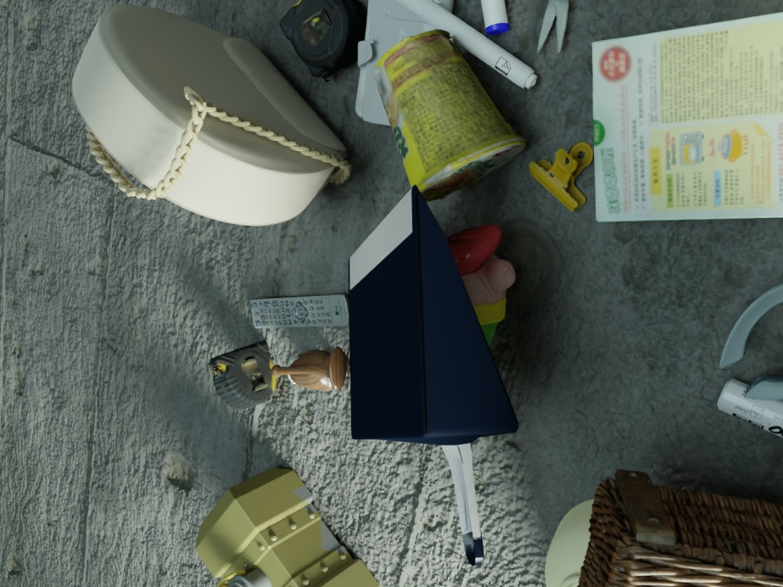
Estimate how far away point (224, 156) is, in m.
0.61
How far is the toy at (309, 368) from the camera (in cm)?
75.8
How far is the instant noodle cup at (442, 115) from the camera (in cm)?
60.7
